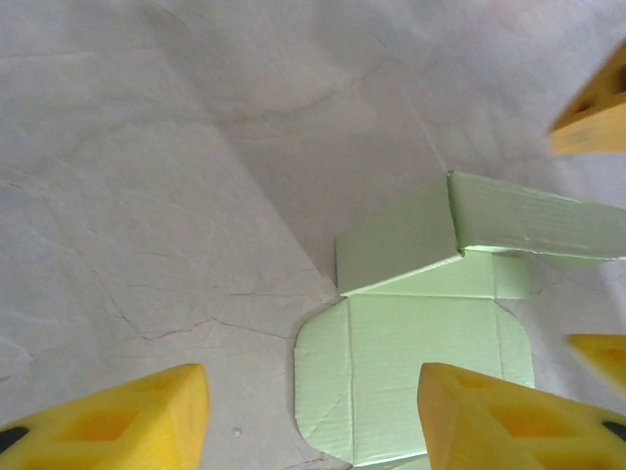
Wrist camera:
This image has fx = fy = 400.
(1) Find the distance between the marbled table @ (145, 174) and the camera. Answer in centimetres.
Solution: 21.3 centimetres
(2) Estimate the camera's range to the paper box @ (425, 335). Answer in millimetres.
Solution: 279 millimetres
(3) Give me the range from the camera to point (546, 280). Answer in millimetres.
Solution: 358 millimetres
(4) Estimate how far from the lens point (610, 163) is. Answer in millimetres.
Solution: 464 millimetres
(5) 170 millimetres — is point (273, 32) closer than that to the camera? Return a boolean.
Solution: false
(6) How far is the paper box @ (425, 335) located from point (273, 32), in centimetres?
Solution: 23.9 centimetres
